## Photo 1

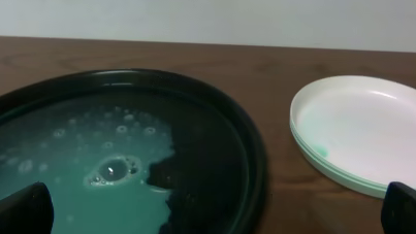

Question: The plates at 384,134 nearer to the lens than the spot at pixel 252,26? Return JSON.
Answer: {"value": true}

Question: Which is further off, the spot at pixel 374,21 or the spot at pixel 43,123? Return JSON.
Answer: {"value": "spot at pixel 374,21"}

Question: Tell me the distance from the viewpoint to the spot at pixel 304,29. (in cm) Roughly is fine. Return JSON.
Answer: {"value_cm": 58}

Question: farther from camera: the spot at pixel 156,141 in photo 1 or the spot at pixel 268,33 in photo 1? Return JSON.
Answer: {"value": "spot at pixel 268,33 in photo 1"}

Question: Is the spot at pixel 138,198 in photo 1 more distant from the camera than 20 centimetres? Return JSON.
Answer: {"value": true}

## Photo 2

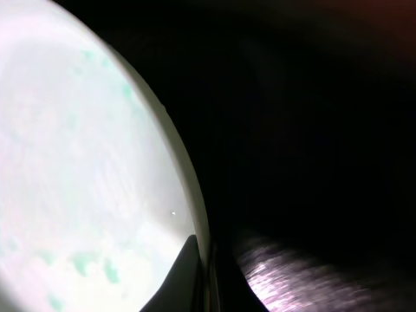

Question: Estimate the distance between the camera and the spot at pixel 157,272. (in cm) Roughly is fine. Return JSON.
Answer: {"value_cm": 10}

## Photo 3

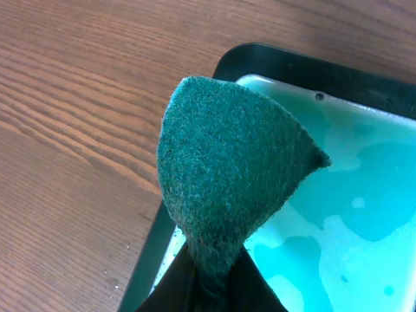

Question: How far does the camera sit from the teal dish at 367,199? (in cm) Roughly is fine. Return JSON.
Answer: {"value_cm": 20}

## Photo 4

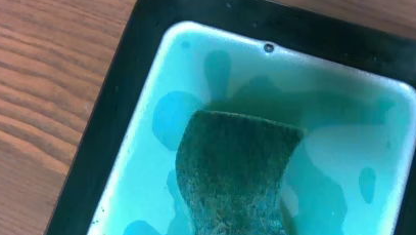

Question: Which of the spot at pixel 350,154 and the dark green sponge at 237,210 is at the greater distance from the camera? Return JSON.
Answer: {"value": "spot at pixel 350,154"}

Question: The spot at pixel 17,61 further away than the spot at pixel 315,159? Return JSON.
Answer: {"value": true}

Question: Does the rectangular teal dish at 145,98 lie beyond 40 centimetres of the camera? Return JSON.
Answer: {"value": false}

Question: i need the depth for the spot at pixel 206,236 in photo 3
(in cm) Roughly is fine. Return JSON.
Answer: {"value_cm": 7}

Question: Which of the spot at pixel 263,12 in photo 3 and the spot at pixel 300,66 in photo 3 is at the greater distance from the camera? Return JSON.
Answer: {"value": "spot at pixel 263,12 in photo 3"}

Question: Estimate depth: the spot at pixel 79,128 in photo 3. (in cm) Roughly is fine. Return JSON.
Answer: {"value_cm": 26}

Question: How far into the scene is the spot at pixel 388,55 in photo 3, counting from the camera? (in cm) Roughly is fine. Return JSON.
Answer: {"value_cm": 22}

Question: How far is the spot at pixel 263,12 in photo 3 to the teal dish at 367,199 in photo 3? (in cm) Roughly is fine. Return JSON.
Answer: {"value_cm": 18}

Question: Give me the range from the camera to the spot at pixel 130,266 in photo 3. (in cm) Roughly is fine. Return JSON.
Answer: {"value_cm": 23}

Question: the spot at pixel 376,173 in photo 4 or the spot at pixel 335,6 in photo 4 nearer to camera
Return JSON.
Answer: {"value": "spot at pixel 376,173 in photo 4"}

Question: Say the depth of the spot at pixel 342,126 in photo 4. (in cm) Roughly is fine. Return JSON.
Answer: {"value_cm": 20}

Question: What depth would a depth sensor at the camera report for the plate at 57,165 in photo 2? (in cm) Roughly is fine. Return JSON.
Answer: {"value_cm": 11}

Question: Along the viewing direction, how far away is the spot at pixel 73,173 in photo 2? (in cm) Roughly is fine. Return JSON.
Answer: {"value_cm": 11}

